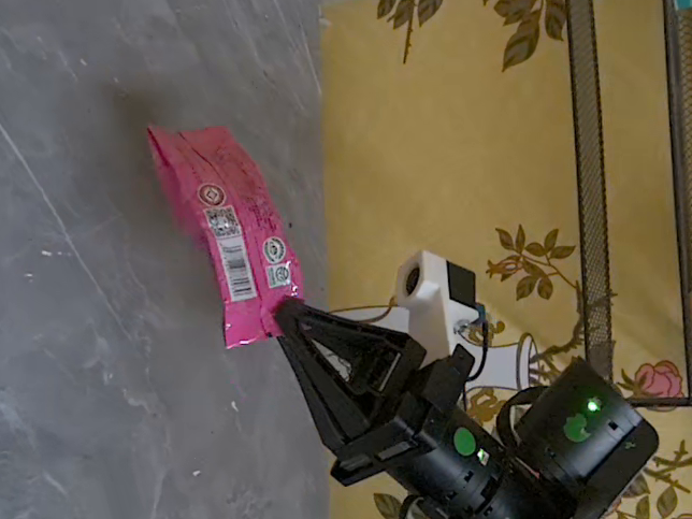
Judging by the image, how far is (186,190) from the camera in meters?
0.401

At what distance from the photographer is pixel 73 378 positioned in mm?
407

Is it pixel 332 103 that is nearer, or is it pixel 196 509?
pixel 196 509

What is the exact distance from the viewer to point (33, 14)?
0.411 metres

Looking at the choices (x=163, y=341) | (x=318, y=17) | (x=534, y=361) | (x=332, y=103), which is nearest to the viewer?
(x=163, y=341)

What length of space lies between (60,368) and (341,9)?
1.910ft

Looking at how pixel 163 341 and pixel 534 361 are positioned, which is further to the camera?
pixel 534 361

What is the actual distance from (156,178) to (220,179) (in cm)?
10.1

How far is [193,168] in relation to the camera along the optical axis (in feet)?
1.354

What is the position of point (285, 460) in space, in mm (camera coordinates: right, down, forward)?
(-53, 169, 630)

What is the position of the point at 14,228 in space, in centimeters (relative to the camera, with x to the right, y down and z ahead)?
(-17.0, -1.3, 38.2)

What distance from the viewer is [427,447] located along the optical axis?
37.2 cm

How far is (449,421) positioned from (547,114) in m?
0.449

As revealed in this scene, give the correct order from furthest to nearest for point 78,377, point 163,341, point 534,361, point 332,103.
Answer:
point 332,103 > point 534,361 > point 163,341 > point 78,377

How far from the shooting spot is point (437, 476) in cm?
39.8

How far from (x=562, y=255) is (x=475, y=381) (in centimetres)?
15.2

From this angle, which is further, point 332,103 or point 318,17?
point 332,103

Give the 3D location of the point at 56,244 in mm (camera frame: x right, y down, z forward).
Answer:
(-159, -6, 408)

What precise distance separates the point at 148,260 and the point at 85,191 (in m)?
0.066

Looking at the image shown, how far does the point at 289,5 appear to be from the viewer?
73.1cm

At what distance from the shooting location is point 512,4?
0.789 meters

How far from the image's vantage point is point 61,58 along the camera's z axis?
0.427 m
